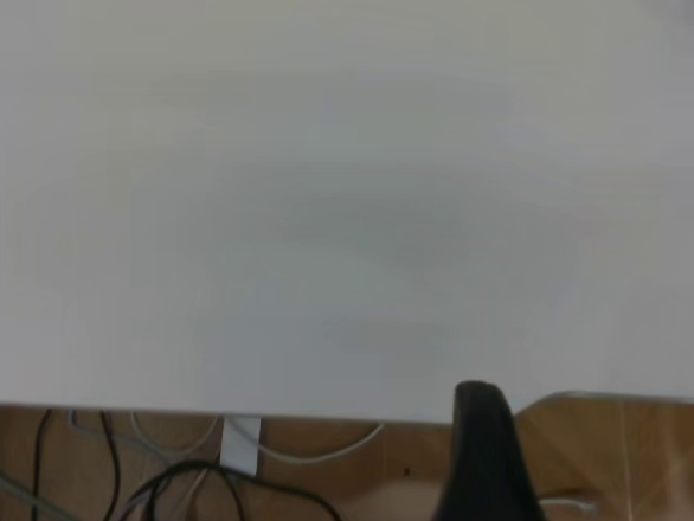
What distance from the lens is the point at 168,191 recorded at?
0.513m

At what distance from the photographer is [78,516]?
1.350 meters

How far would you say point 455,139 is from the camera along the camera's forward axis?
524 millimetres

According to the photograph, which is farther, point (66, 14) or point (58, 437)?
point (58, 437)

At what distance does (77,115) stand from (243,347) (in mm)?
216

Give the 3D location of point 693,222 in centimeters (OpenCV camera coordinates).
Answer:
(23.7, -2.6, 49.6)

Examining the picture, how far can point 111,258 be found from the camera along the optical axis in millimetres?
495

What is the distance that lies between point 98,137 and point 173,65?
78 mm

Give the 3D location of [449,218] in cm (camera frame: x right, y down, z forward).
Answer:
(7.1, -2.9, 50.1)

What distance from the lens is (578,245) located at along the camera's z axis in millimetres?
492

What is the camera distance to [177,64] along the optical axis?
0.551 meters

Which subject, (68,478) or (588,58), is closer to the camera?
(588,58)

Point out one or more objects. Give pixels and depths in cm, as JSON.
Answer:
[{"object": "desk", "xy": [334, 211], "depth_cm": 50.5}]

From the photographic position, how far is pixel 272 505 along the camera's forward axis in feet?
4.298

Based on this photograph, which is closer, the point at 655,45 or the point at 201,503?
the point at 655,45

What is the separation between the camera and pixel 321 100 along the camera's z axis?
53.8 cm

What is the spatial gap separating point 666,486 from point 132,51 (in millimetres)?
1124

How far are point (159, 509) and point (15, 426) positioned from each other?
33.4 centimetres
